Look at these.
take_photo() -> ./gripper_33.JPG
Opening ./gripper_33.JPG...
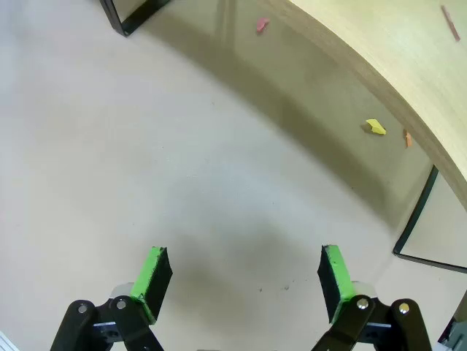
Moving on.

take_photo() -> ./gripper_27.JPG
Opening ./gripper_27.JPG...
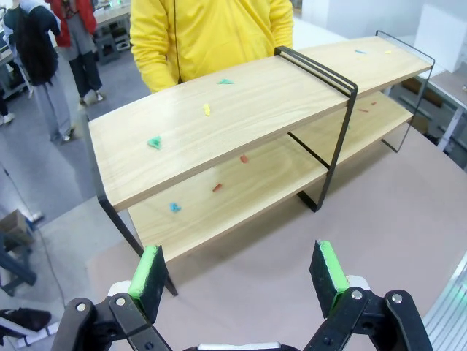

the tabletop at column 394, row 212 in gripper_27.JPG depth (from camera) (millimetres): 641
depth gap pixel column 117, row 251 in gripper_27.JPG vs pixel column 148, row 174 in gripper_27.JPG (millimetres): 303
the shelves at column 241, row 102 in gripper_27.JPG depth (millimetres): 395
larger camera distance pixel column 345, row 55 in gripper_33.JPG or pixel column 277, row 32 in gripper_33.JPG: pixel column 277, row 32 in gripper_33.JPG
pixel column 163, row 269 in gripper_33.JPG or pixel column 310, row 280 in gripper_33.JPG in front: pixel column 163, row 269 in gripper_33.JPG
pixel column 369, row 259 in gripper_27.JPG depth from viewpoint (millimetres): 563
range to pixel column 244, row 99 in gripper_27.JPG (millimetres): 402
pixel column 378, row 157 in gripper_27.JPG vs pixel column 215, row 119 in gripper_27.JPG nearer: pixel column 215, row 119 in gripper_27.JPG
